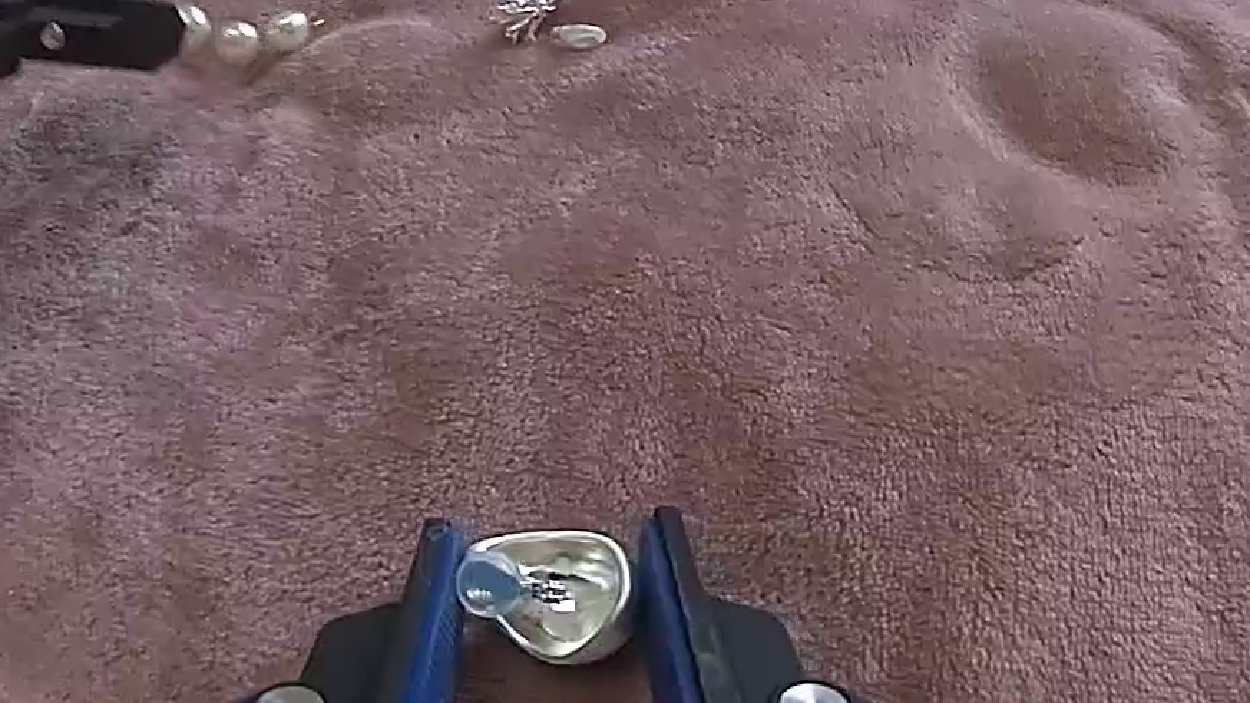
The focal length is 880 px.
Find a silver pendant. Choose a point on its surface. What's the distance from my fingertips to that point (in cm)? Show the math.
Where the fingertips would meet: pixel (563, 557), depth ≈ 12.9 cm
Silver pendant: pixel (558, 593), depth ≈ 11.8 cm
Forward = object depth - fingertip depth = 11.8 - 12.9 = -1.1 cm
Right of the fingertips ≈ -0.1 cm
Down from the fingertips ≈ 0.2 cm
Total distance = √(forward² + right² + down²) = √((-1.1)² + (-0.1)² + 0.2²) = 1.1 cm
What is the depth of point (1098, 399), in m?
0.125
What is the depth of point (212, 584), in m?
0.134
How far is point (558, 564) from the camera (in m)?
0.120
